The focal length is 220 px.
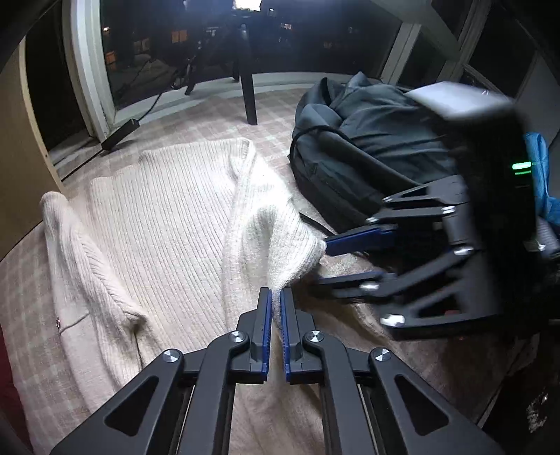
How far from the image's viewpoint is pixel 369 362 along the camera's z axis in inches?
2.55

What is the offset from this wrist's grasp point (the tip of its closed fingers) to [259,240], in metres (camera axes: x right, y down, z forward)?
(-0.013, -0.032, 0.033)

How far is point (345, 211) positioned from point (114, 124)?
411 millimetres

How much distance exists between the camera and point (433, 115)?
0.144 meters

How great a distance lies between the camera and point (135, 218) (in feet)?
0.618

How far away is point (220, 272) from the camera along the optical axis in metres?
0.176

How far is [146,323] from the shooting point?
0.459 ft

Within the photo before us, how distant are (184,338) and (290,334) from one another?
0.358ft

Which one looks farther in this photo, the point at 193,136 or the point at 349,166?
the point at 193,136

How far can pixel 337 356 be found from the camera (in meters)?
0.066

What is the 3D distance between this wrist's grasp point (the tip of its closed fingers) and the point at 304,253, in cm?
3.0

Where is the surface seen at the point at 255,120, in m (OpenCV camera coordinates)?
(-0.036, -0.189, 0.314)

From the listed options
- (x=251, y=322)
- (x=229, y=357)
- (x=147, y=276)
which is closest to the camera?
(x=229, y=357)

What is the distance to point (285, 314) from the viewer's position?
0.099 m

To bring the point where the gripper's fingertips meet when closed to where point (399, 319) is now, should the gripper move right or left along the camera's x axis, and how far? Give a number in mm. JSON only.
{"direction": "right", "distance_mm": 59}

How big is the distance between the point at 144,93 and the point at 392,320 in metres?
0.479

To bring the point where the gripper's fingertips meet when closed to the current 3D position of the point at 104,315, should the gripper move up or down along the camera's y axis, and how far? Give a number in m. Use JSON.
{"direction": "down", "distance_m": 0.028}

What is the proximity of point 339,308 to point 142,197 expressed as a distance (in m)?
0.230

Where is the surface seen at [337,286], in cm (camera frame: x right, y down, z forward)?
(4.0, 3.3, 13.7)

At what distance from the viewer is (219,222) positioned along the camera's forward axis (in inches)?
7.87

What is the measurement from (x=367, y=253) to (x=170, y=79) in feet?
1.441

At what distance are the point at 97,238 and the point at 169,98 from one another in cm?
31.2

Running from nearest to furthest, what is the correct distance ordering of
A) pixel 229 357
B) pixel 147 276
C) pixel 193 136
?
pixel 229 357 → pixel 147 276 → pixel 193 136

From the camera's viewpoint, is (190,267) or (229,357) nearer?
(229,357)

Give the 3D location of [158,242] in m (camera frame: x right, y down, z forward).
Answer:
(-0.112, 0.006, 0.180)

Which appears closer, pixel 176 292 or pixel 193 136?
pixel 176 292

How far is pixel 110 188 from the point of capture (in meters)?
0.204
